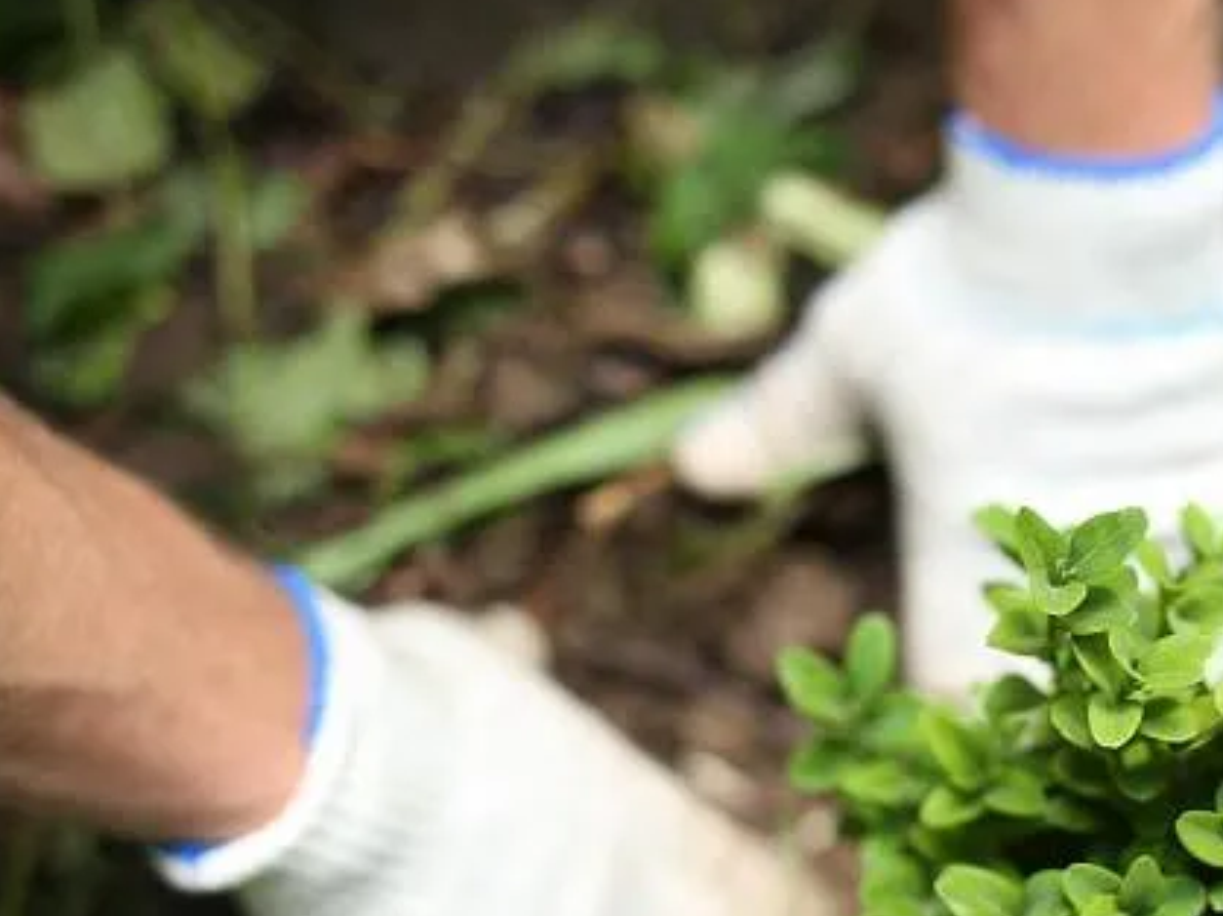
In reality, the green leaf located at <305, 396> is 4.1 cm wide.
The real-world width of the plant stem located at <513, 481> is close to 1.4 cm.
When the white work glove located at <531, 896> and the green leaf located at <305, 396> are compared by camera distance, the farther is the green leaf.
